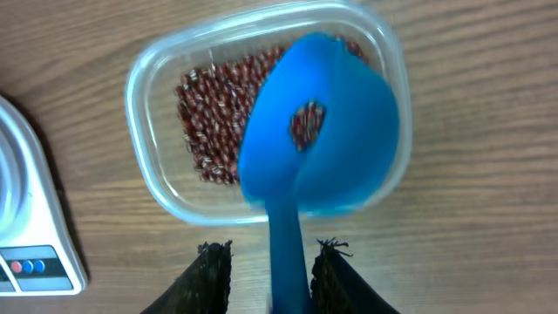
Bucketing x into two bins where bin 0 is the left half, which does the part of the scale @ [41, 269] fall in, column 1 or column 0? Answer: Column 0.
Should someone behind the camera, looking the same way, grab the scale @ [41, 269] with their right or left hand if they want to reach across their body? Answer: Right.
